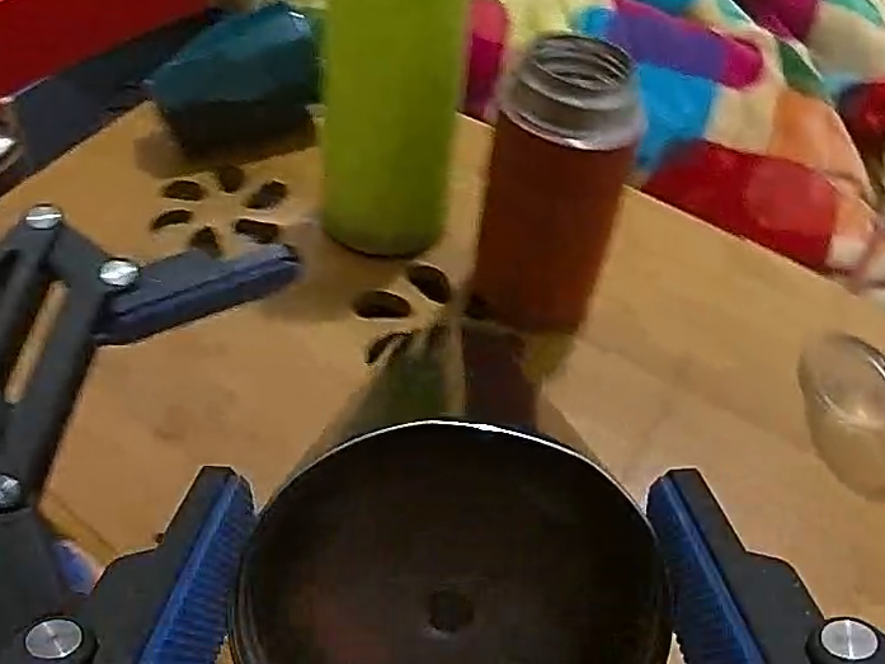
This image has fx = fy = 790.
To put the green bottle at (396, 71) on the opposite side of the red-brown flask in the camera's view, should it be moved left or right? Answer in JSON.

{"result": "right"}

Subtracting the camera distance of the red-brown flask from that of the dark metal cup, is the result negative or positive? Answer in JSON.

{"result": "negative"}

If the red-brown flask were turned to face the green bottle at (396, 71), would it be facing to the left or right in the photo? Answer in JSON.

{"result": "left"}

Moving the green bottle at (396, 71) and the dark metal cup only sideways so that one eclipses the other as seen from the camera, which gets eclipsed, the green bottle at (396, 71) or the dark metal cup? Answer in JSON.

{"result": "the green bottle"}

